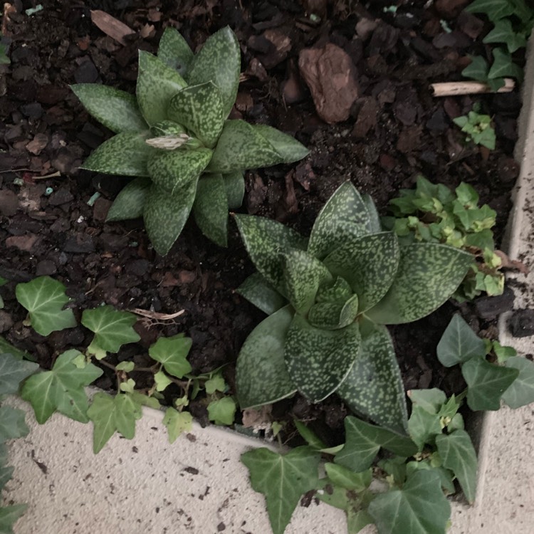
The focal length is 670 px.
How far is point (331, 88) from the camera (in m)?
0.58
